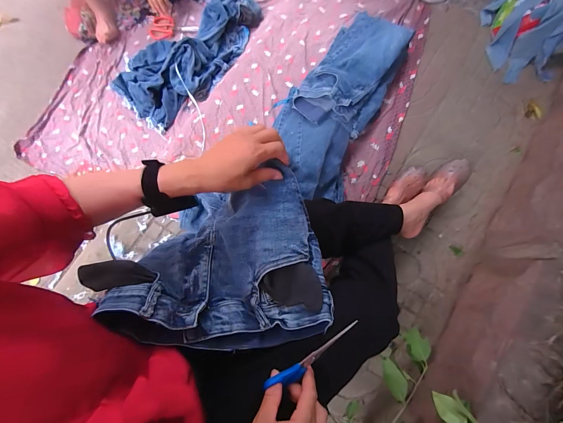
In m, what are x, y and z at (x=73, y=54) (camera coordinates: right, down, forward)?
(-0.951, -0.719, 1.250)

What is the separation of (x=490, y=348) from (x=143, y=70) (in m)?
1.413

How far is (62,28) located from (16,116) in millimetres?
453

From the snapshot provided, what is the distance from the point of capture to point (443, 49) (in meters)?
1.026

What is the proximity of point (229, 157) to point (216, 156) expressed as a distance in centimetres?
2.1

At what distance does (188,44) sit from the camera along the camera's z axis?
1014 millimetres

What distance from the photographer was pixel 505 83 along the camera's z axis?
989 mm

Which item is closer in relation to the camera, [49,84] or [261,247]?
[261,247]

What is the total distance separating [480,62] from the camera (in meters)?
1.030

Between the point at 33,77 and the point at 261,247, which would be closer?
the point at 261,247

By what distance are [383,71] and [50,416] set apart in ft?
3.423

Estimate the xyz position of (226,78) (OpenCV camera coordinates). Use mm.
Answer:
(-213, -506, 1044)

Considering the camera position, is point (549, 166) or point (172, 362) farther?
point (549, 166)

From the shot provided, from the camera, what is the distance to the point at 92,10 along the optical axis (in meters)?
1.205

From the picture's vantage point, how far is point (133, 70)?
3.674 ft

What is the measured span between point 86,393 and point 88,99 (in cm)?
128.3

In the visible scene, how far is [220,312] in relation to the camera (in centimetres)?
40.8

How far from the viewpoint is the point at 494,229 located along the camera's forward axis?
761 millimetres

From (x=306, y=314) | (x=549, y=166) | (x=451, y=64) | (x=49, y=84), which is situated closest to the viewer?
(x=306, y=314)

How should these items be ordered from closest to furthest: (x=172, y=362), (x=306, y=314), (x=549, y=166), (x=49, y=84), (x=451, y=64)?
(x=172, y=362)
(x=306, y=314)
(x=549, y=166)
(x=451, y=64)
(x=49, y=84)

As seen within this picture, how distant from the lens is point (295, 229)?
429 mm

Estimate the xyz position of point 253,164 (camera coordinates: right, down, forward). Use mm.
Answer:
(-39, -64, 379)

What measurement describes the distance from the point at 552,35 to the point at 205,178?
1.249 m
